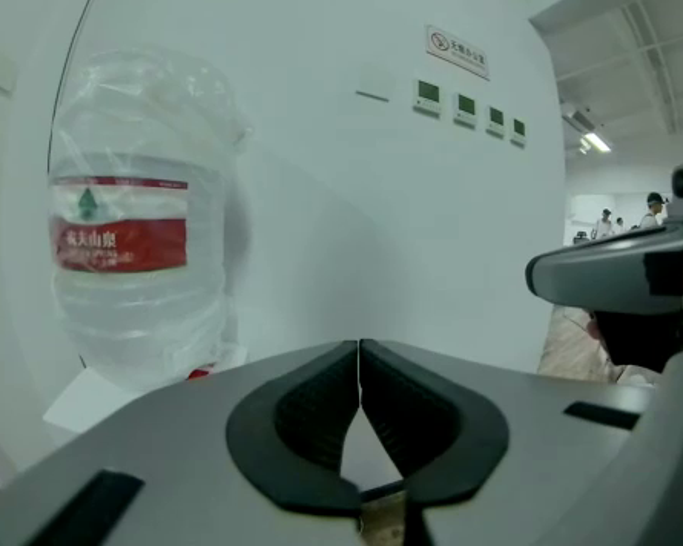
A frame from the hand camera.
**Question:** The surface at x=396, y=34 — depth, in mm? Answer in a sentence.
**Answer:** From the lens, the surface at x=396, y=34 is about 377 mm away.

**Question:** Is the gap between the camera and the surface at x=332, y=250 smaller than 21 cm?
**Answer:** no

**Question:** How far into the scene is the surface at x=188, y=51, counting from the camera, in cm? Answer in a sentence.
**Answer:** The camera sees the surface at x=188, y=51 at a depth of 29.2 cm.

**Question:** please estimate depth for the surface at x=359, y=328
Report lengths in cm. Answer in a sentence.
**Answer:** The camera sees the surface at x=359, y=328 at a depth of 53.4 cm.

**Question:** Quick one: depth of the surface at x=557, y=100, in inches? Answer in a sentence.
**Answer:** The surface at x=557, y=100 has a depth from the camera of 22.2 in.

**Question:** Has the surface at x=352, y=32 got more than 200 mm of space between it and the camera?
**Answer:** yes

